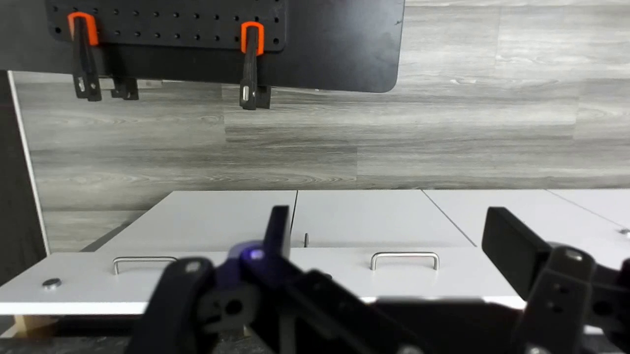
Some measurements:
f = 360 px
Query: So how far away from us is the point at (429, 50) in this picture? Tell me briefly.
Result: Measured from the camera, the point at (429, 50) is 114.2 centimeters away.
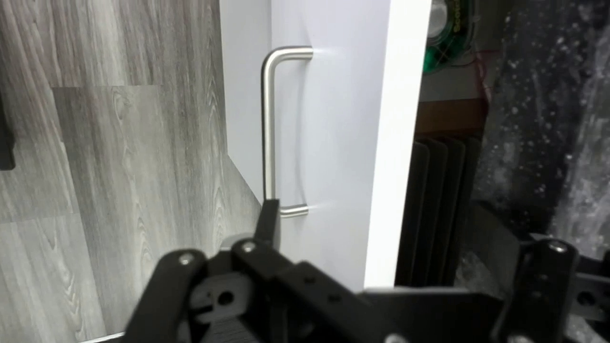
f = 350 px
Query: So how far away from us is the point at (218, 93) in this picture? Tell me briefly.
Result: Measured from the camera, the point at (218, 93) is 86.7 centimeters away.
